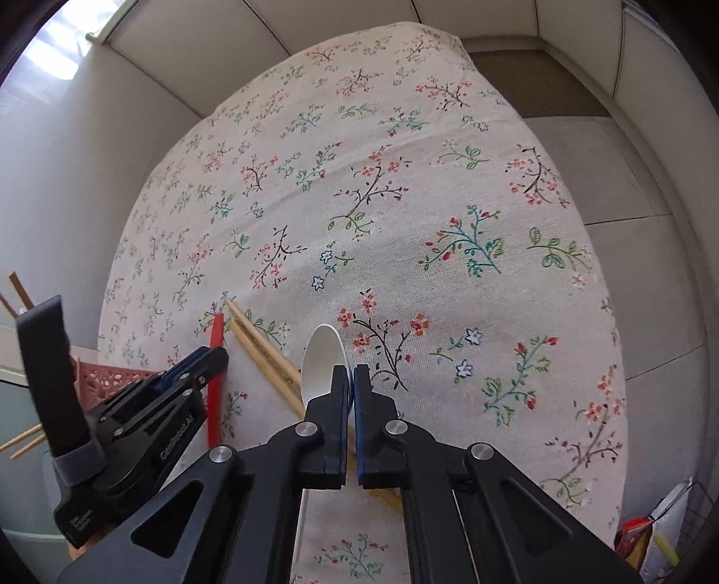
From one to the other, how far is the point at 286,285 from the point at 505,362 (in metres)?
0.15

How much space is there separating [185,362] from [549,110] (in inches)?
33.93

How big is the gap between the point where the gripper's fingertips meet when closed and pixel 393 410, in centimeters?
4.0

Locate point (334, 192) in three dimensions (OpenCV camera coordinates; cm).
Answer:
(-1.3, -8.5, 19.8)

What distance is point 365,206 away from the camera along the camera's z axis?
0.593 ft

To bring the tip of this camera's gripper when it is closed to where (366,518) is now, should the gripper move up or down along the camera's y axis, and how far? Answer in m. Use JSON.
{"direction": "down", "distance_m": 0.096}

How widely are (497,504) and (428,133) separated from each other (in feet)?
0.72

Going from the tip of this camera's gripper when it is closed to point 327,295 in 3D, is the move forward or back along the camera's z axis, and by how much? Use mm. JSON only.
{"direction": "forward", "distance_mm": 46}

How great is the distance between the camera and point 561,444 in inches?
3.90

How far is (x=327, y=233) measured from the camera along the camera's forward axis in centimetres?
18.8

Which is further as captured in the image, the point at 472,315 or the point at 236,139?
the point at 236,139

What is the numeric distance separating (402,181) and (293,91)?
22.8cm

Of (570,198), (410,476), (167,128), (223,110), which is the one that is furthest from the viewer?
(167,128)

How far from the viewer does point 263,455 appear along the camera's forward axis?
6.6cm

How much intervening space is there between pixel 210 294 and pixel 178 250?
10.5cm

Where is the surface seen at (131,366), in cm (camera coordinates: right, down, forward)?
(-29.0, 8.3, 27.1)

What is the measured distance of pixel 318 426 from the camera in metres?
0.08

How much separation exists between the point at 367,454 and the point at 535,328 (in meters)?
0.11

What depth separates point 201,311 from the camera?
0.23 meters

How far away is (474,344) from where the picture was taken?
0.436ft

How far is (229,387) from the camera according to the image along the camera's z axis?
7.60 inches

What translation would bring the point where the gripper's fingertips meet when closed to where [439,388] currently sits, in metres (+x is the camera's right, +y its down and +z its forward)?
(0.045, 0.009, 0.006)

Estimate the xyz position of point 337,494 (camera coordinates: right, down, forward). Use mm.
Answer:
(-9, 119, 143)

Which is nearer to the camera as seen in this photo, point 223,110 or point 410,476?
point 410,476

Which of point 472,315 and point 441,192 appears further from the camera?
point 441,192

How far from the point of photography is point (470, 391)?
0.13 m

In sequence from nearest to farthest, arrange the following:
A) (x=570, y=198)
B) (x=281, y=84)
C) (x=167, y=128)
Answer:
(x=570, y=198), (x=281, y=84), (x=167, y=128)
